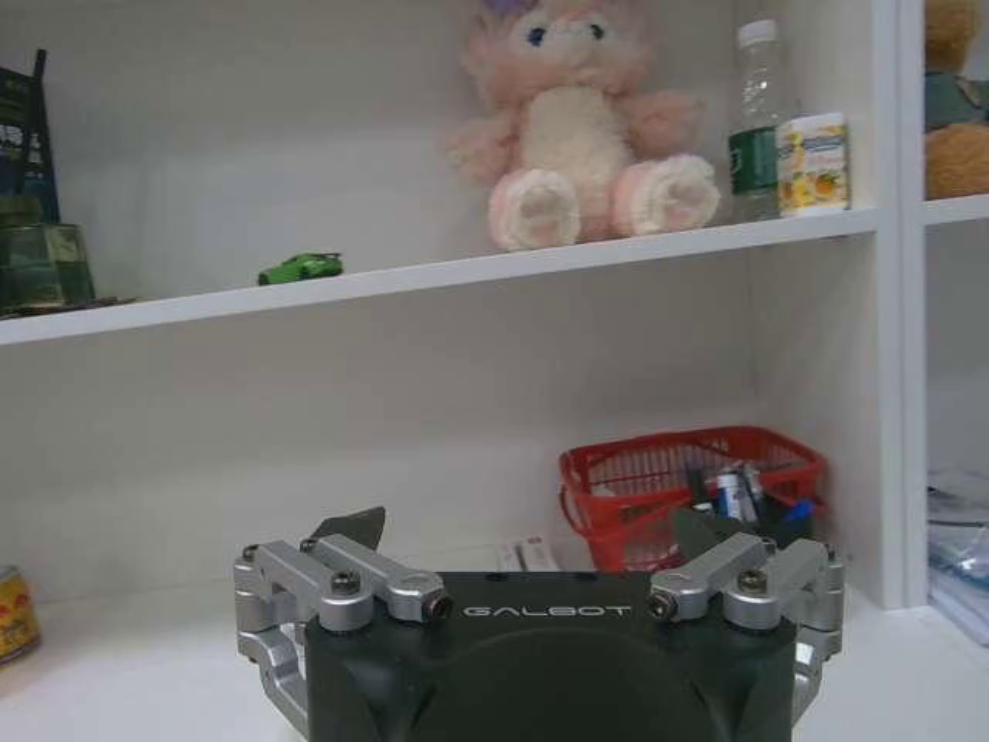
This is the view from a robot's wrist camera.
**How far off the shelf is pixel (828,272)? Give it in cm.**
around 29.4 centimetres

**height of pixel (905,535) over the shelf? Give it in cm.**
around 6.8 centimetres

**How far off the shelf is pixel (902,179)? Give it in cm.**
around 36.4 centimetres

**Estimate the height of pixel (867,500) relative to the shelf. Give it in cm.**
around 9.4 centimetres

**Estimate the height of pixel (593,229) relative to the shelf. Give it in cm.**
around 35.9 centimetres

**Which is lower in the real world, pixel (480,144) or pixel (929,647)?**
pixel (929,647)

